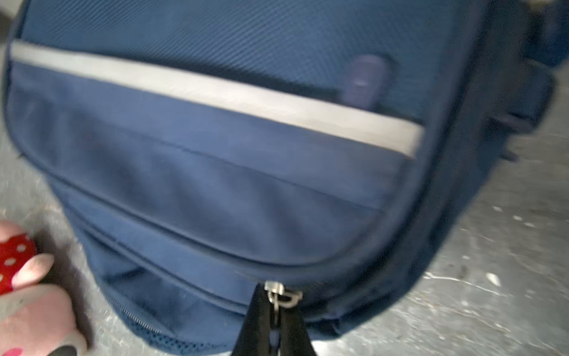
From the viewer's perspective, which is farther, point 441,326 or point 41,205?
point 41,205

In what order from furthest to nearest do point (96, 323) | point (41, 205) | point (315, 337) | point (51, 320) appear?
point (41, 205) > point (96, 323) > point (51, 320) > point (315, 337)

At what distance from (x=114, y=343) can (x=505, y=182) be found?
0.436m

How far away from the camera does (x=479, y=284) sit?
166 mm

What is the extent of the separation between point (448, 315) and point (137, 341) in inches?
12.84

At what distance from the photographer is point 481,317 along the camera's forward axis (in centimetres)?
16.4

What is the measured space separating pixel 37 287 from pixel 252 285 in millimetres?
335

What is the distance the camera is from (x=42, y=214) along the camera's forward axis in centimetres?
28.7

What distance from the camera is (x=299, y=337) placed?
0.208ft

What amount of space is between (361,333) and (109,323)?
301 millimetres

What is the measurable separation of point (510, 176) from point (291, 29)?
201mm

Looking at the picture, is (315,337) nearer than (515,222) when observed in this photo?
Yes

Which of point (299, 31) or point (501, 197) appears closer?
point (299, 31)

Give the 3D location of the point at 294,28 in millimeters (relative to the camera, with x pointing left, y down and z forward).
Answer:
(-3, -48, 69)

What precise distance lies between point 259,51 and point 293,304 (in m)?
0.088

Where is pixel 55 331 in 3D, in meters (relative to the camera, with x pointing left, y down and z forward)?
(0.272, 0.170, 0.227)

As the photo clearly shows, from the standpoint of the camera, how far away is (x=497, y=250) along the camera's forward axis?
0.538 ft

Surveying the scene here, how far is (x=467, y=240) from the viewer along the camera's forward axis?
169mm

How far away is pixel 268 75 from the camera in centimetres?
7.1

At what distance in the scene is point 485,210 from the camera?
16.7 cm

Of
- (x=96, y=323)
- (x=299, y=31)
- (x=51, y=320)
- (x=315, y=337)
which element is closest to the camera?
(x=299, y=31)

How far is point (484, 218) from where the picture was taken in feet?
0.547

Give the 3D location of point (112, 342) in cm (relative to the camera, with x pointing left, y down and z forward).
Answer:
(21.7, 19.4, 24.5)
